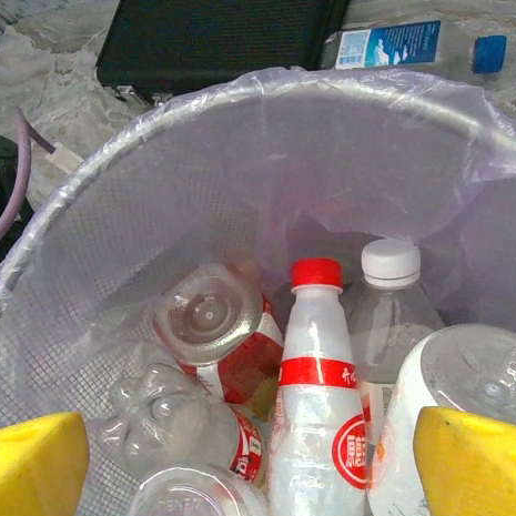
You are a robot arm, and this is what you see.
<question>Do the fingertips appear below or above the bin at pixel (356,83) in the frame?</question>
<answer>below</answer>
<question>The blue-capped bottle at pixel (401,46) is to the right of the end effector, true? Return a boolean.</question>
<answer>true</answer>
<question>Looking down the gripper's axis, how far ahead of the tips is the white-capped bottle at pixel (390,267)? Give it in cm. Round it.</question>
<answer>12 cm</answer>
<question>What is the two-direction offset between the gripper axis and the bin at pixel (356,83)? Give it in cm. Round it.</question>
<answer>right: 4 cm, then up: 7 cm</answer>
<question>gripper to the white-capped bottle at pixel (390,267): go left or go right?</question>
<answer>right</answer>
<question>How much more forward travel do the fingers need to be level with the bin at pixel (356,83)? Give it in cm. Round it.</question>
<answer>9 cm</answer>
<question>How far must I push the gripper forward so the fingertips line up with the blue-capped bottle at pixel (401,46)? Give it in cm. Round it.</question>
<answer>37 cm</answer>
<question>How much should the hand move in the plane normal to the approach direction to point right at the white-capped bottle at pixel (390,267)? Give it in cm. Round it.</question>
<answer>right: 7 cm, then down: 2 cm</answer>
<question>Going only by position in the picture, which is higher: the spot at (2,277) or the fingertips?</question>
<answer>the spot at (2,277)</answer>
